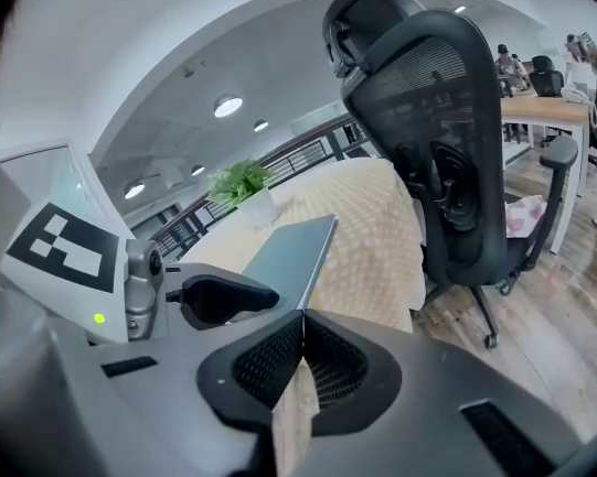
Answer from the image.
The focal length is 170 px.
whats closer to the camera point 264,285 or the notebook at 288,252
point 264,285
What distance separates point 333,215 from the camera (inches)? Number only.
11.5
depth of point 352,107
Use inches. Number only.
17.8
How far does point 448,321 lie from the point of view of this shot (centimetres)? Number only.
57.9
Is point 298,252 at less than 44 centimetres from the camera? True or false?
true
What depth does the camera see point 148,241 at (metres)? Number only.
0.091
